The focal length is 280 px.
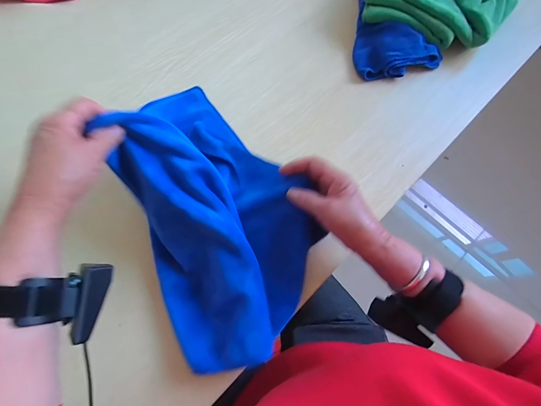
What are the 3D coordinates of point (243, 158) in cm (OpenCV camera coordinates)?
(-3.7, -6.1, 39.3)

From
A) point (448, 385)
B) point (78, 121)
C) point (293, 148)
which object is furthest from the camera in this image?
point (293, 148)

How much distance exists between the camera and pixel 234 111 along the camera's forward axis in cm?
45.6

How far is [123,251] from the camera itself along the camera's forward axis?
417mm

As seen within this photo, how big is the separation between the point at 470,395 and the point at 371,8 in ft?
1.736

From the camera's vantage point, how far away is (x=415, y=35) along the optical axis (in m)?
0.459

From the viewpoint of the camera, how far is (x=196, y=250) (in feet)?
1.087

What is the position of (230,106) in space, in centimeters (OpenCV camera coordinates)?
(-6.5, -15.6, 45.9)

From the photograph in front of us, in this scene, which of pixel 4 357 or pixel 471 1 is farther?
pixel 471 1

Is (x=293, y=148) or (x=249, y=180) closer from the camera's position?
(x=249, y=180)

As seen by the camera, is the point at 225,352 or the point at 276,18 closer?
the point at 225,352

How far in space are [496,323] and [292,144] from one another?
32.1 centimetres

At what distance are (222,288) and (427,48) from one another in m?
0.488

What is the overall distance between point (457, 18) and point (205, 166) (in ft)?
1.532

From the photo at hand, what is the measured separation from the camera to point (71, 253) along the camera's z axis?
0.362 metres

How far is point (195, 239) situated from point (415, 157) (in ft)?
1.086

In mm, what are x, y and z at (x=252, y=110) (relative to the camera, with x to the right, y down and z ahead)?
(-29, -149, 456)

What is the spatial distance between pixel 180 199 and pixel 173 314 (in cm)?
13.6

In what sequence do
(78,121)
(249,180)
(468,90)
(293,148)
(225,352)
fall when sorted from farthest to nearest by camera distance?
1. (468,90)
2. (293,148)
3. (249,180)
4. (225,352)
5. (78,121)

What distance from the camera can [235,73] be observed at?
1.558ft

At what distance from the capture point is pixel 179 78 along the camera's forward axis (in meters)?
0.473

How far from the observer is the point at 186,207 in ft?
1.042

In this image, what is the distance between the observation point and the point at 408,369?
21.5cm
